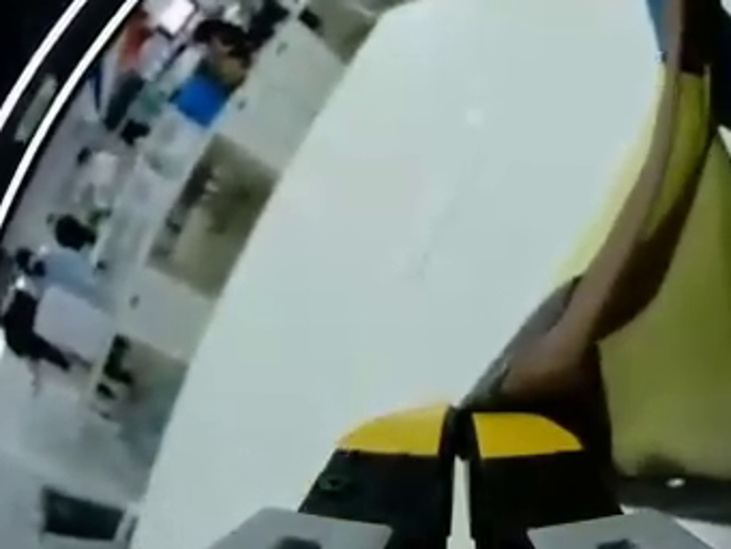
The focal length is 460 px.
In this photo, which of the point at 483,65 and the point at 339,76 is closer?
the point at 483,65

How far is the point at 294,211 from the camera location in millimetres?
1006

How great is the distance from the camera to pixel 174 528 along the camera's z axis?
2.824 ft

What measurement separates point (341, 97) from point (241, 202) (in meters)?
2.680

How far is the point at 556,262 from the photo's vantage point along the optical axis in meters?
0.471

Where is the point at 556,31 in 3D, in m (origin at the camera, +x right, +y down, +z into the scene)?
(0.305, -0.399, 0.623)

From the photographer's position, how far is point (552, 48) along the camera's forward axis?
2.013 ft

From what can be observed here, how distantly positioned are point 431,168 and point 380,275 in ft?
0.622

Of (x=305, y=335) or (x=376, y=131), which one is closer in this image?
(x=305, y=335)

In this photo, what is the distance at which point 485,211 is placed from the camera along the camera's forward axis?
1.914 feet

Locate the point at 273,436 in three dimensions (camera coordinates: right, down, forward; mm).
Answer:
(-161, 271, 722)

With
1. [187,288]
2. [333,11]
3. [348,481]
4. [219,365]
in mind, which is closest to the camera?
[348,481]

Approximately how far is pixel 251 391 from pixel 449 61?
0.743 metres

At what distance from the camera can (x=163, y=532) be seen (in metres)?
0.896

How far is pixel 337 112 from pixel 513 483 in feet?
3.606

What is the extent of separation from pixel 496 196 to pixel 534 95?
178 mm

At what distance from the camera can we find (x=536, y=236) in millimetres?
504

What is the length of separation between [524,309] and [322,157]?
68.0 centimetres

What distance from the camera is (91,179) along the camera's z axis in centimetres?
496.6

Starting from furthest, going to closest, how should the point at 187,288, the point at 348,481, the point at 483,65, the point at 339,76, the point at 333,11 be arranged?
1. the point at 333,11
2. the point at 339,76
3. the point at 187,288
4. the point at 483,65
5. the point at 348,481

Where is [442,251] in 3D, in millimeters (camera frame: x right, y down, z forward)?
(104, -30, 612)

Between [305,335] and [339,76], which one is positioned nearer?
[305,335]

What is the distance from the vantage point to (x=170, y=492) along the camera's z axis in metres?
0.936
